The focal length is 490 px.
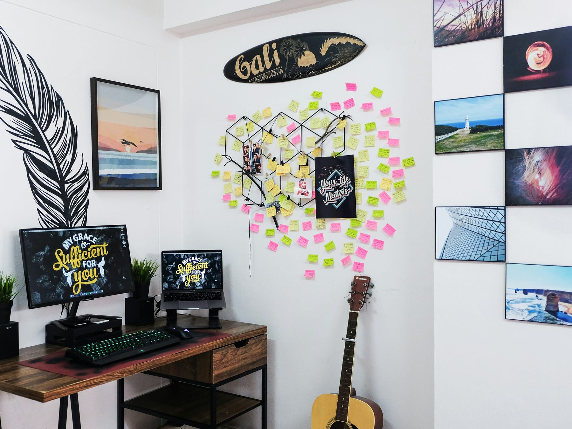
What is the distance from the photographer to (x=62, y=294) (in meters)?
2.29

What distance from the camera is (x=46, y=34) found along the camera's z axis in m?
2.45

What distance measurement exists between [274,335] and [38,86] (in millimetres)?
1825

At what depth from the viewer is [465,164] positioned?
2.06 metres

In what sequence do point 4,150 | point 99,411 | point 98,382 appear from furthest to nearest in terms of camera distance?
point 99,411, point 4,150, point 98,382

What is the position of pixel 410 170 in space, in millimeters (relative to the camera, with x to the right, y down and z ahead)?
(612, -215, 2433)

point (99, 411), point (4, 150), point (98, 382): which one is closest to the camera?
point (98, 382)

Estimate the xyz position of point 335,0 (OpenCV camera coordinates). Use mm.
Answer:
(261, -1132, 2619)

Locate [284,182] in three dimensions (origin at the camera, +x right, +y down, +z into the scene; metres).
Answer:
(-0.01, -0.18, 2.82)

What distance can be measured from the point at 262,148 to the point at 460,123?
1198mm

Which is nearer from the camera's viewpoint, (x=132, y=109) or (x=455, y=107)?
(x=455, y=107)

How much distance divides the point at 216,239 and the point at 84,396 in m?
1.14

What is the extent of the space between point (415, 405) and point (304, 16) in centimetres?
212

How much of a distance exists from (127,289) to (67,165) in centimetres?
72

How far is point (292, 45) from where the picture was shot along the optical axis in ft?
9.07

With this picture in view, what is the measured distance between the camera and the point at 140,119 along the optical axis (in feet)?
9.59

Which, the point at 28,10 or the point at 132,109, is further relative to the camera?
the point at 132,109

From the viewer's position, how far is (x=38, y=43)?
2420 millimetres

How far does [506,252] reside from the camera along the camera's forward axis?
196 centimetres

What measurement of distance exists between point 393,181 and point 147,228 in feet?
4.91

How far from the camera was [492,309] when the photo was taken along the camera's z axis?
199 cm

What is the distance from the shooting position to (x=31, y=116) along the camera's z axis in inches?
94.3

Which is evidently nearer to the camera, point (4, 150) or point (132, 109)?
point (4, 150)
